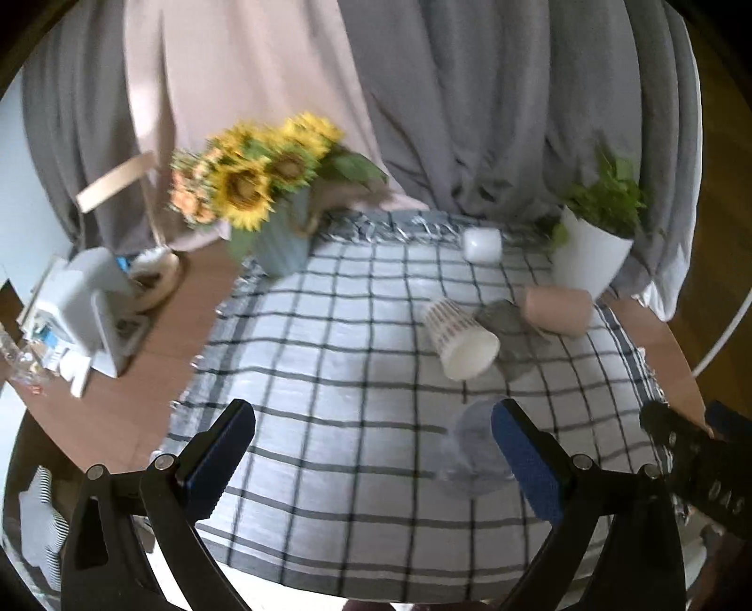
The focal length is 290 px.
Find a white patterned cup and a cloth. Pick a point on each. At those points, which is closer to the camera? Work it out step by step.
White patterned cup: at (466, 348), depth ≈ 31.0 cm
Cloth: at (332, 504), depth ≈ 24.5 cm
Depths: 24.5 < 31.0
Closer: cloth
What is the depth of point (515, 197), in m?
0.469
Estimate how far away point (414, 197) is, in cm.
59.5
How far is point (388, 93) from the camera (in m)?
0.392
